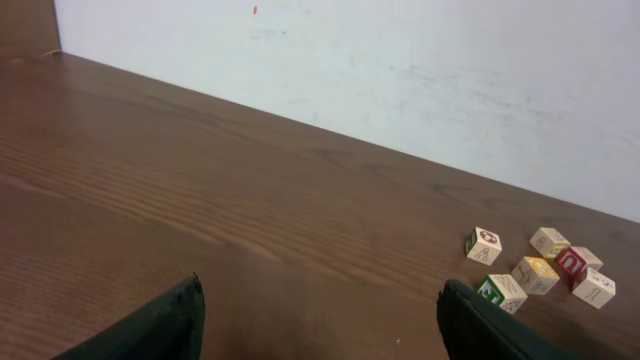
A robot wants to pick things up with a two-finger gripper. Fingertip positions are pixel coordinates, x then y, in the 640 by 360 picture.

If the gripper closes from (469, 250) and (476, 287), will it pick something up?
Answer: No

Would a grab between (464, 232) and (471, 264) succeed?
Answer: Yes

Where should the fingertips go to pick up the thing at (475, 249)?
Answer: [[458, 243], [499, 258]]

